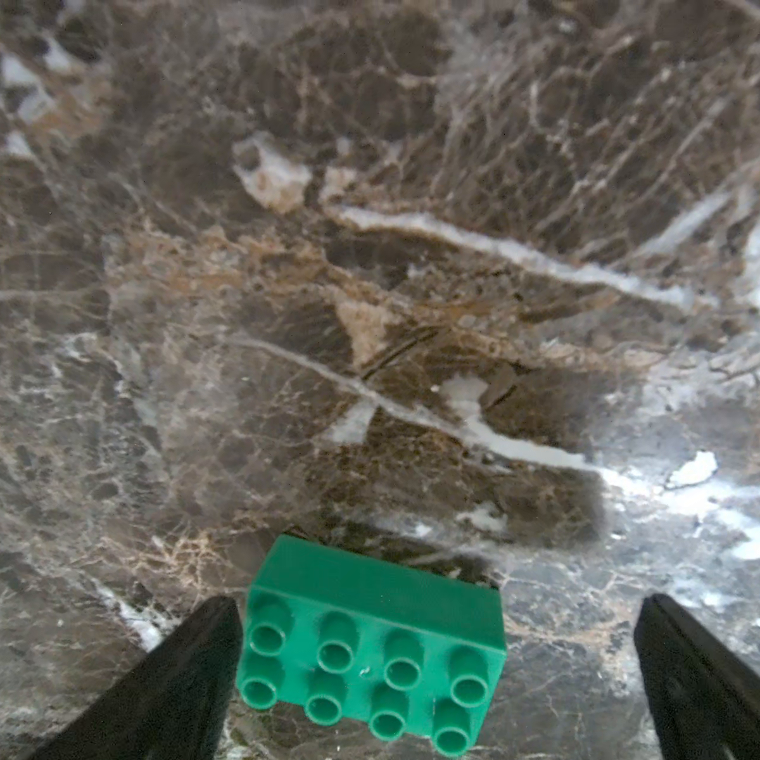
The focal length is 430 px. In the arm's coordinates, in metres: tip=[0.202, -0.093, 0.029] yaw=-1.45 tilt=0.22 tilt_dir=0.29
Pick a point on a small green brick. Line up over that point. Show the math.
Small green brick: pixel (375, 642)
Where the gripper would land: (437, 574)
Error right in the image ≈ -0.014 m
Error up in the image ≈ -0.008 m
Image right, in the arm's axes = (cos(yaw), sin(yaw)) = (cos(-1.45), sin(-1.45)) = (0.121, -0.993)
Image up, in the arm's axes = (-sin(yaw), cos(yaw)) = (0.993, 0.121)
Move = error right × image right + error up × image up = -0.014 × (0.121, -0.993) + (-0.008) × (0.993, 0.121) = (-0.010, 0.013) m
New position = tip + move = (0.202, -0.093) + (-0.010, 0.013) = (0.192, -0.080) m
Distance to move = √((-0.010)² + 0.013²) = 0.016 m
Lined up before moving (within 0.02 m)? 0.016 < 0.02, so yes
